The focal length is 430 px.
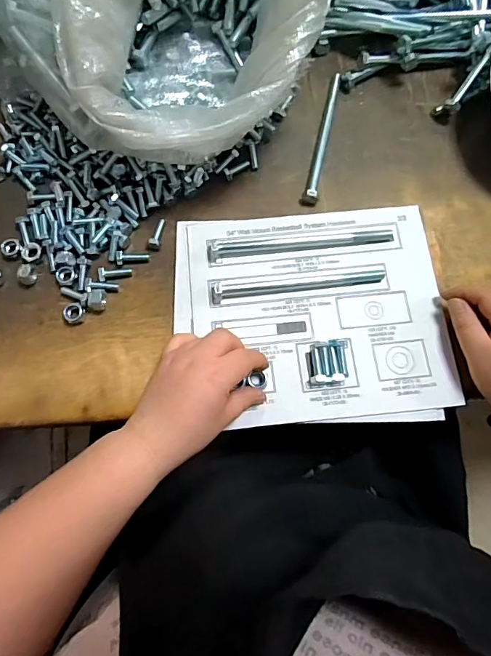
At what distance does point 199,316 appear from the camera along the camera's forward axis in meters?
0.388

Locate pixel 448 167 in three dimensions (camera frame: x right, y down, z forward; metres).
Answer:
(0.207, -0.165, 0.435)

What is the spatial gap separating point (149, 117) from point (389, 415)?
31.6 cm

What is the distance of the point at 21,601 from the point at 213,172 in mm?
372

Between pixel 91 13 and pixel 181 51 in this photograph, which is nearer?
pixel 91 13

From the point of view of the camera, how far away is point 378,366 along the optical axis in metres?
0.382

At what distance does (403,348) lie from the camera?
1.261ft

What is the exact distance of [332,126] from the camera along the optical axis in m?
0.443

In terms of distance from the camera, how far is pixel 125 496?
0.294 meters

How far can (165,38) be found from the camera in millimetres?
380

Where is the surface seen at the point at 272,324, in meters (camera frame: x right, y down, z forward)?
(0.023, -0.005, 0.386)

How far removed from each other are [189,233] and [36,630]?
1.022ft

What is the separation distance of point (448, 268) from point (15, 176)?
17.27 inches

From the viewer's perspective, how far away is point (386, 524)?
22.8cm

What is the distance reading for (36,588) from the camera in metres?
0.258

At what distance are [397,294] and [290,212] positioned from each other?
128mm

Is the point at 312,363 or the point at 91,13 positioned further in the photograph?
the point at 312,363

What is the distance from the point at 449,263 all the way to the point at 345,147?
0.159 meters

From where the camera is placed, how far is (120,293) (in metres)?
0.396

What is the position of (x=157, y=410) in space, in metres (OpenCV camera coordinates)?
(-0.064, 0.059, 0.311)

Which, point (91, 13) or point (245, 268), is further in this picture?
point (245, 268)
